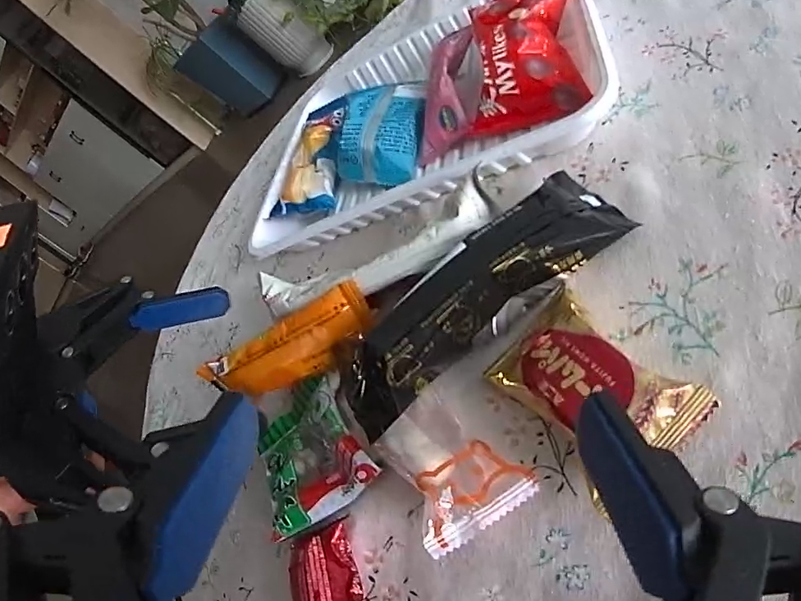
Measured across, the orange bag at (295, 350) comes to 31 mm.
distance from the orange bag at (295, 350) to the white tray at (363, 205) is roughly 95 mm
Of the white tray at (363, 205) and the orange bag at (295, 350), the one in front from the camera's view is the orange bag.
